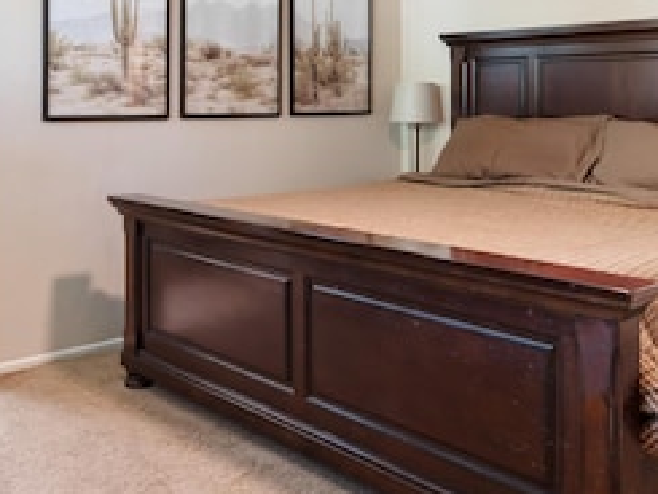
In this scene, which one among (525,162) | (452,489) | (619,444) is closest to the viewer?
(619,444)

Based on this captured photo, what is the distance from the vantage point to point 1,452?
2.82 m

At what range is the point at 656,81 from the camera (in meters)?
3.98

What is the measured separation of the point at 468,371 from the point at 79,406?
1687 mm

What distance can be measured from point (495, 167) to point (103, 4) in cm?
205

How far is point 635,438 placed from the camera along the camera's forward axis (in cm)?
197

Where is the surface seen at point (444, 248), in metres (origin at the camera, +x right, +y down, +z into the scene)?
(0.30, -0.01, 2.27)

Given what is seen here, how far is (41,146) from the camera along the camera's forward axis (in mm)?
3598

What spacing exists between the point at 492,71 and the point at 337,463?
274cm

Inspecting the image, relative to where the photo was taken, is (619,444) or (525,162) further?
(525,162)

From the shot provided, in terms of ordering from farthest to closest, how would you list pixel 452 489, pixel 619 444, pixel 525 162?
pixel 525 162
pixel 452 489
pixel 619 444

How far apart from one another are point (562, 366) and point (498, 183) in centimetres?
211

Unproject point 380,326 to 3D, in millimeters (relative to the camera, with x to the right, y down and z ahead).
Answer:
(138, 212, 2428)

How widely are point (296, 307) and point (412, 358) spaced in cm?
49

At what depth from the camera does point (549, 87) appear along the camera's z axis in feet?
14.3

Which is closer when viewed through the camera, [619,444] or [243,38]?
[619,444]

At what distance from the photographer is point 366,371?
249 centimetres

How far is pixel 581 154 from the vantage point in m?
3.92

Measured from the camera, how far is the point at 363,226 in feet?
9.37

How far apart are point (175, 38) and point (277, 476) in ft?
7.42

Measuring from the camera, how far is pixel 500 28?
4592 millimetres

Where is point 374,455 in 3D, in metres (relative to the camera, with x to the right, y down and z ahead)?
(0.12, 0.58, 2.50)
